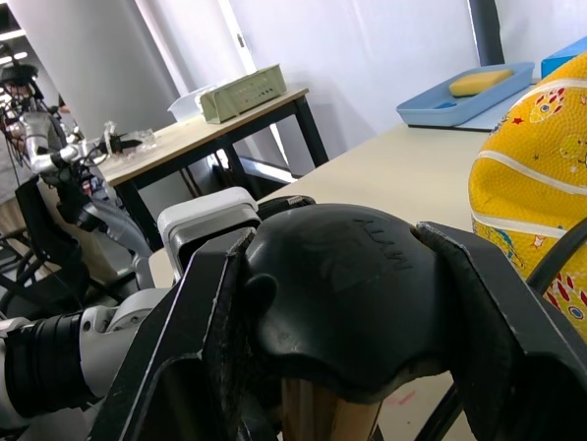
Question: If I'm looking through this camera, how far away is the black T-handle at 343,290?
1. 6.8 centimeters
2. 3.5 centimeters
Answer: 1.

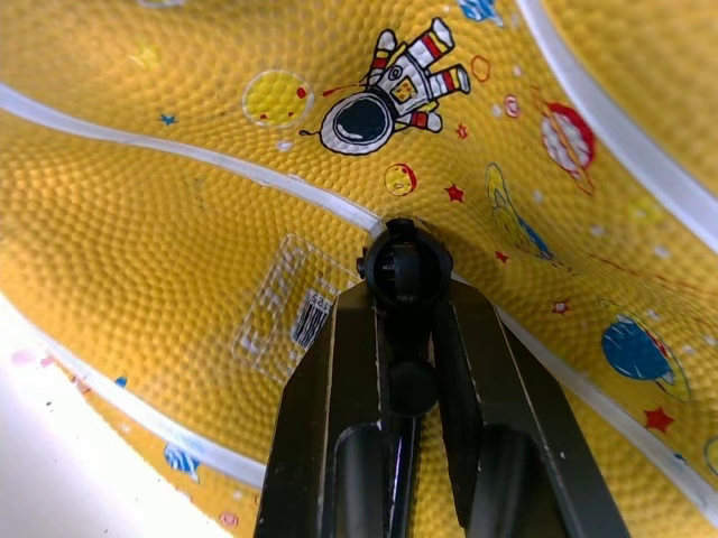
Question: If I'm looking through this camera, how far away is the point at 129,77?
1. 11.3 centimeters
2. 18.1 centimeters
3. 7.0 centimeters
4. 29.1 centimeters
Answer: 3.

